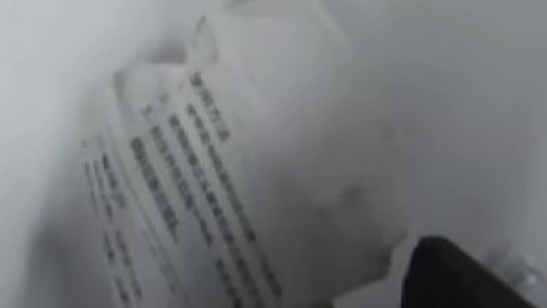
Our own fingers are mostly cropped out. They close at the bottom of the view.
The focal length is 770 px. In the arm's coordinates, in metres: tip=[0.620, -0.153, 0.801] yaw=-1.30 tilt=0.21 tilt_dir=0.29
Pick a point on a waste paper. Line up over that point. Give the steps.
Waste paper: at (238, 220)
Where the gripper would land: (201, 305)
Offset right in the image ≈ 0.005 m
Offset up in the image ≈ 0.014 m
Image right, in the arm's axes = (cos(yaw), sin(yaw)) = (cos(-1.30), sin(-1.30)) = (0.267, -0.964)
Image up, in the arm's axes = (-sin(yaw), cos(yaw)) = (0.964, 0.267)
Move = offset right × image right + offset up × image up = 0.005 × (0.267, -0.964) + 0.014 × (0.964, 0.267) = (0.015, -0.001) m
Target = tip + move = (0.620, -0.153) + (0.015, -0.001) = (0.635, -0.154) m
Distance to move = √(0.015² + (-0.001)²) = 0.015 m
Lined up before moving (within 0.02 m)? 0.015 < 0.02, so yes
